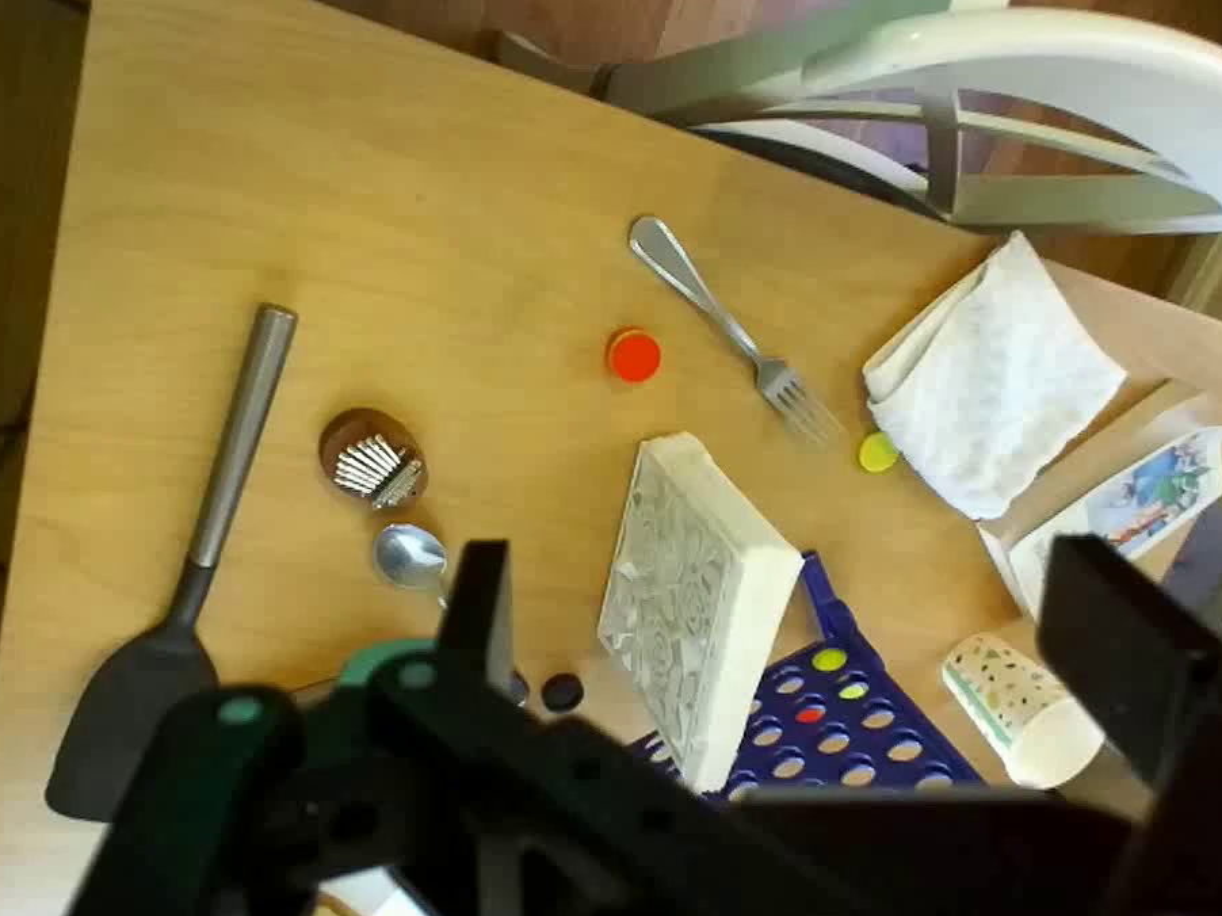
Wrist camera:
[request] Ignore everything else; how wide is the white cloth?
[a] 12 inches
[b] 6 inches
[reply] [b]
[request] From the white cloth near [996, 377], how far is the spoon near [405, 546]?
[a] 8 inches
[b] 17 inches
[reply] [b]
